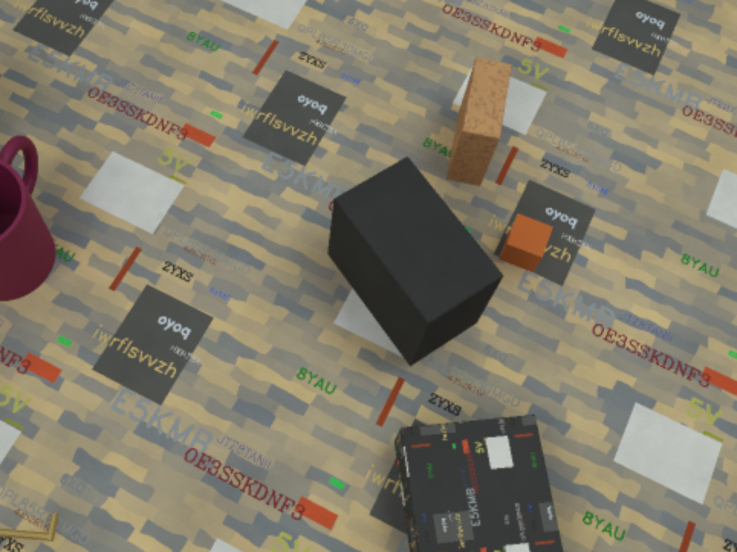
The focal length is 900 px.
Along the camera's viewing axis, the spot at (40, 251) is six hundred twenty-two millimetres out.
The range from the camera to the hex key near (26, 534) is five hundred seventy-four millimetres.
The real-world distance between the box near (479, 121) and the cube near (525, 242) is approximately ninety-four millimetres.
From where the picture was taken, the box near (479, 121) is about six hundred fifty-two millimetres away.
The Euclidean distance from the spot at (35, 190) to the hex key near (26, 534) measures two hundred fifty-six millimetres.
Between the spot at (35, 190) and the spot at (409, 435), the one that comes first in depth is the spot at (409, 435).
From the viewpoint of this photo, the cube near (525, 242) is six hundred sixty-six millimetres away.
Measured from the camera, the farther of the spot at (422, 485) and the spot at (80, 220) is the spot at (80, 220).
